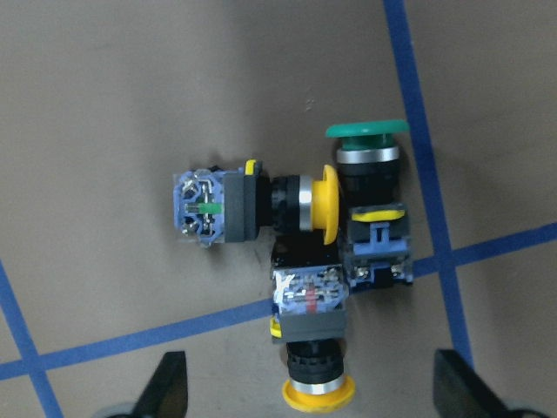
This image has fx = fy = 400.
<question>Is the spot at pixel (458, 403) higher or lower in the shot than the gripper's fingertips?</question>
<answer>lower</answer>
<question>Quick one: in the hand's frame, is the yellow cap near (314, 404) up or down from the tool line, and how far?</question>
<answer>down by 44 mm</answer>
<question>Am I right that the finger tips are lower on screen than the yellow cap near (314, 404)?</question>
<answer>no</answer>
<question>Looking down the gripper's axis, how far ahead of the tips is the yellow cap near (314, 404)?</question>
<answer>38 mm</answer>
